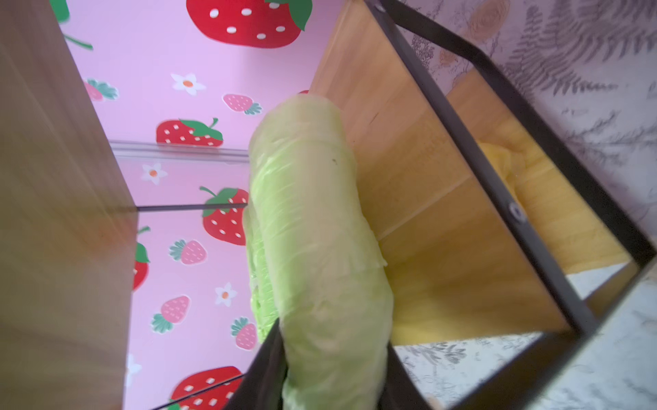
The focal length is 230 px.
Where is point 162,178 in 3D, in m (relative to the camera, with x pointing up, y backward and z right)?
(0.061, -0.679, -0.476)

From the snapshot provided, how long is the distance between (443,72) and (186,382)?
84.2 cm

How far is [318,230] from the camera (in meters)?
0.080

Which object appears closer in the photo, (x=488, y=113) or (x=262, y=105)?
(x=488, y=113)

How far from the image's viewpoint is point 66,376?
0.400 feet

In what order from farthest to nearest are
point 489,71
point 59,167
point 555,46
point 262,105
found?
1. point 262,105
2. point 489,71
3. point 555,46
4. point 59,167

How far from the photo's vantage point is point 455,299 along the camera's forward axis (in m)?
0.098

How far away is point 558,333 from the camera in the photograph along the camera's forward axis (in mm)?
68

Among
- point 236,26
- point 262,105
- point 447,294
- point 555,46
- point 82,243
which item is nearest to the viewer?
point 447,294

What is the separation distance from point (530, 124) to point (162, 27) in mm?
509

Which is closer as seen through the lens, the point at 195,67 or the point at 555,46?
the point at 555,46

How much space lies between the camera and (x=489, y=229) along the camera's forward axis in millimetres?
85

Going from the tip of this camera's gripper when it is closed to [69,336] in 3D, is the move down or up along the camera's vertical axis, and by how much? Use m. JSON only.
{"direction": "down", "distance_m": 0.019}

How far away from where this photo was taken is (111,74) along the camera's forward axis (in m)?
0.434

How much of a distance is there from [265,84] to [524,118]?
18.42 inches

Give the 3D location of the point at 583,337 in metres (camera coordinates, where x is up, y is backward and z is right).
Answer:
(-0.036, -0.064, 0.073)

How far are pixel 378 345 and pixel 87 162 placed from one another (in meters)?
0.205

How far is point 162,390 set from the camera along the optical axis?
22.73 inches

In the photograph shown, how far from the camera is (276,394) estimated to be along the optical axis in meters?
0.071

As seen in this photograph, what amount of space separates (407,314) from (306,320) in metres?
0.073

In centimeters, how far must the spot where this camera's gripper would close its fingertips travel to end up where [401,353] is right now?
33.6

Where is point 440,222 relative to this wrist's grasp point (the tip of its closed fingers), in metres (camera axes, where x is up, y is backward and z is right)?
(0.042, -0.007, 0.051)

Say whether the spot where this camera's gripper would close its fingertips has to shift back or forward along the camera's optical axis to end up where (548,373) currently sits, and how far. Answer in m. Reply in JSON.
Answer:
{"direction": "back", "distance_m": 0.040}

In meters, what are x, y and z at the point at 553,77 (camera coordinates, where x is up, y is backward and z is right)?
(0.100, -0.198, 0.198)

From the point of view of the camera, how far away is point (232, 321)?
26.81 inches

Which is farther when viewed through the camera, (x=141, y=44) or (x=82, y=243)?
(x=141, y=44)

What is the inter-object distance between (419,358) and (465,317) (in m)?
0.296
